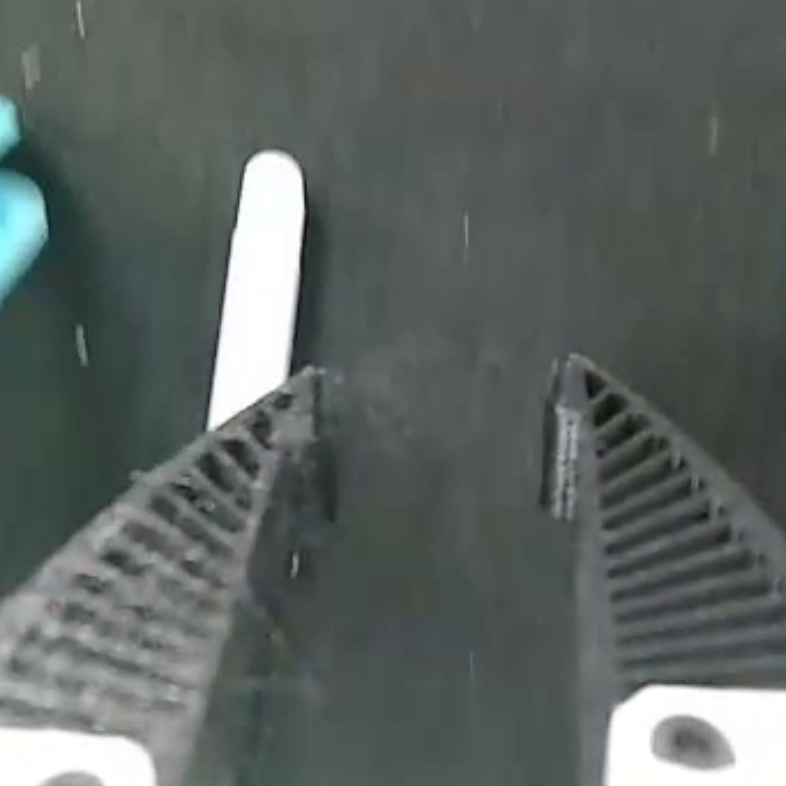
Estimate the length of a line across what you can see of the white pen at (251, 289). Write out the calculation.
Physical size ≈ 1.5 cm
Opposite edges: (225, 286), (298, 296)
Apparent size = √((298 − 225)² + (296 − 286)²) = 74 px
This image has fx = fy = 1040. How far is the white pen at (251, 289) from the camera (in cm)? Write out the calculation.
Depth = focal length × physical size / apparent size = 1040 × 1.5 / 74 = 21.1 cm
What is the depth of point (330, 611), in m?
0.186
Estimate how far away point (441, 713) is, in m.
0.179
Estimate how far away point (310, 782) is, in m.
0.178
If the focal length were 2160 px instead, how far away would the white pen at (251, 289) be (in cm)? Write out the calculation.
Depth = focal length × physical size / apparent size = 2160 × 1.5 / 74 = 43.8 cm
